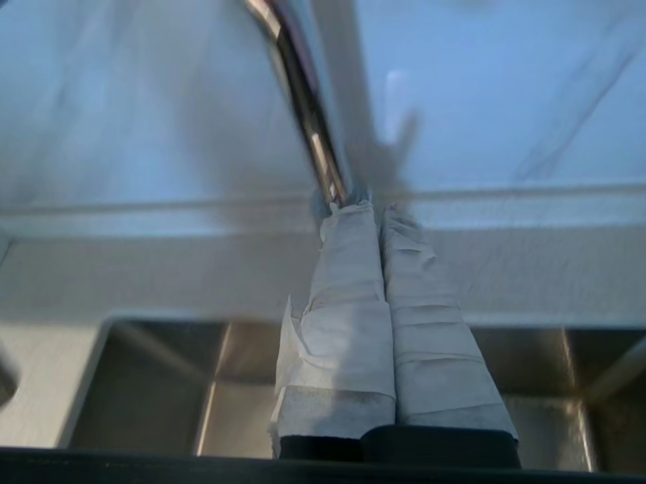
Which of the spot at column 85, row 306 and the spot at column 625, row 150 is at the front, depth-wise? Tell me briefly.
That's the spot at column 625, row 150.
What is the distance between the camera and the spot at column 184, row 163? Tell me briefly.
That's 353mm.
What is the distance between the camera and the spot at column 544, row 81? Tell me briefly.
Looks like 262mm.
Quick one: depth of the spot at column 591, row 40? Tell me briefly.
Roughly 236mm from the viewpoint.
